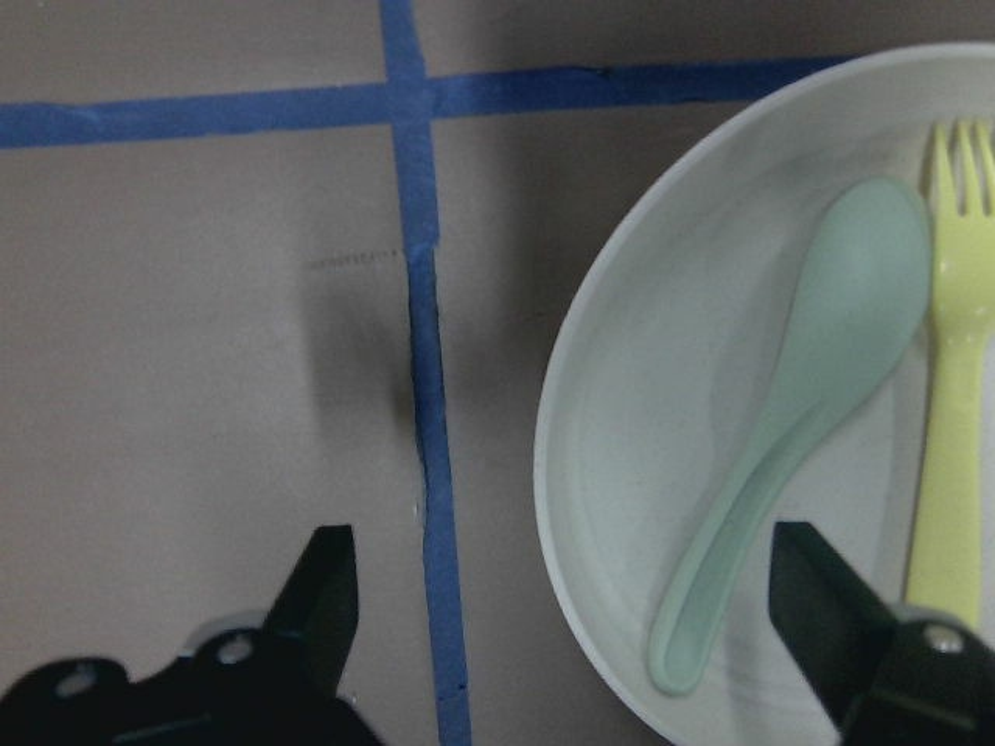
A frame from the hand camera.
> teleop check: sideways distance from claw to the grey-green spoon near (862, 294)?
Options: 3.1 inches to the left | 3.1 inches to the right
3.1 inches to the right
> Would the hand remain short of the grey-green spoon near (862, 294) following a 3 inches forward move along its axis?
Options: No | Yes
No
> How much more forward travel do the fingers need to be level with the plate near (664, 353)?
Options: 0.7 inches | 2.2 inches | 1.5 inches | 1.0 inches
2.2 inches
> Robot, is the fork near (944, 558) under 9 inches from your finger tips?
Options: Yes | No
Yes
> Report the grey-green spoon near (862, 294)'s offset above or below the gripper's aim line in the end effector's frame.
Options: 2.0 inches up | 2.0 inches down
2.0 inches up
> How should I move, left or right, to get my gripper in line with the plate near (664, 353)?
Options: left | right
right
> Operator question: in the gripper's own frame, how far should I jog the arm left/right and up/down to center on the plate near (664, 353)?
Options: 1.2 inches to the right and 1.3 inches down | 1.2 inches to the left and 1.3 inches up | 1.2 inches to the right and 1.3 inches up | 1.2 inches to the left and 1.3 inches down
1.2 inches to the right and 1.3 inches up
